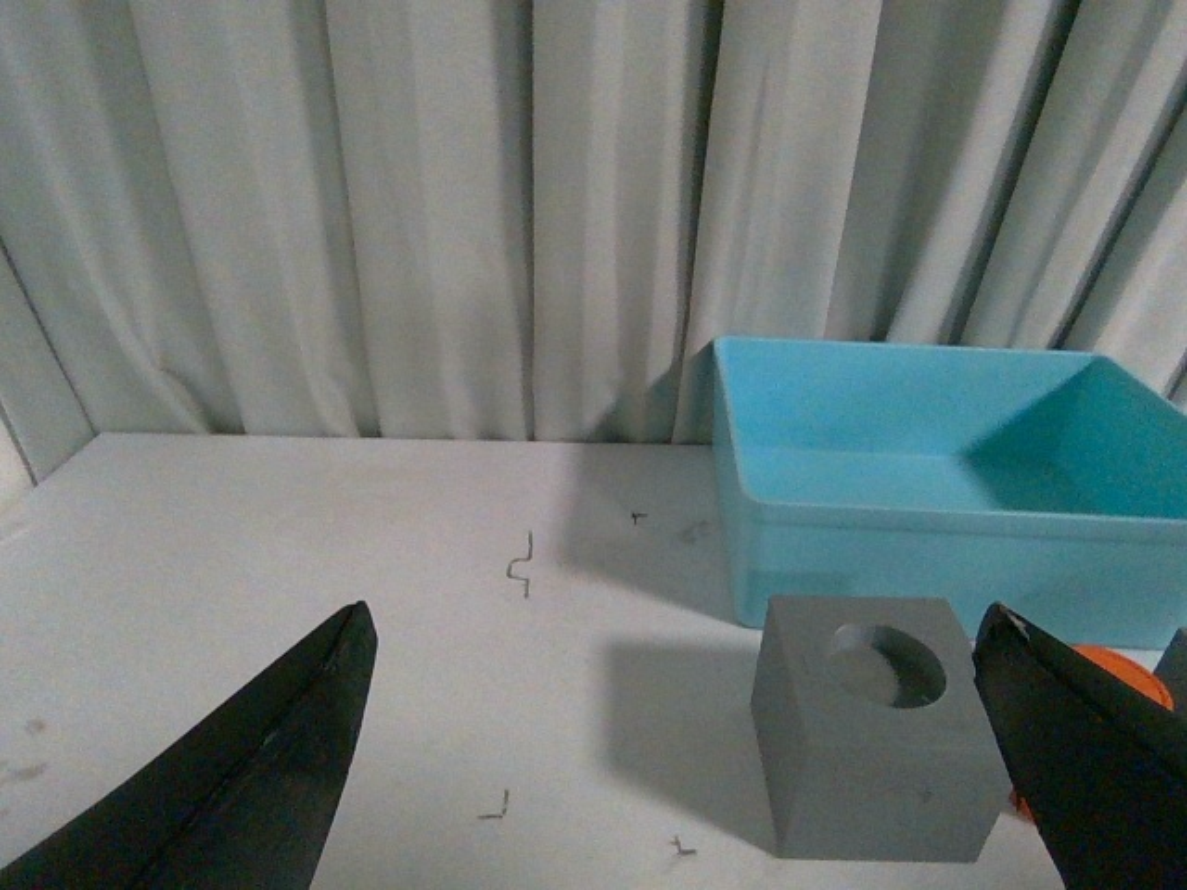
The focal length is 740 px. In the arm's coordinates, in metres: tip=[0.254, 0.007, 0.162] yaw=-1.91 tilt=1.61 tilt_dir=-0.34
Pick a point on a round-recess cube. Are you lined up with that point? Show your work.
Round-recess cube: at (872, 744)
Where the gripper would land if lowered vertically: below the picture
Error right in the picture ≈ 0.112 m
Error up in the picture ≈ 0.128 m
Picture right, in the arm's axes = (cos(yaw), sin(yaw)) = (cos(-1.91), sin(-1.91)) = (-0.333, -0.943)
Picture up, in the arm's axes = (-sin(yaw), cos(yaw)) = (0.943, -0.333)
Move = error right * picture right + error up * picture up = 0.112 * (-0.333, -0.943) + 0.128 * (0.943, -0.333) = (0.083, -0.148) m
New position = tip + move = (0.254, 0.007) + (0.083, -0.148) = (0.337, -0.141) m
Distance to move = sqrt(0.083^2 + (-0.148)^2) = 0.170 m
Lined up (within 0.02 m)? 0.170 >= 0.02, so no
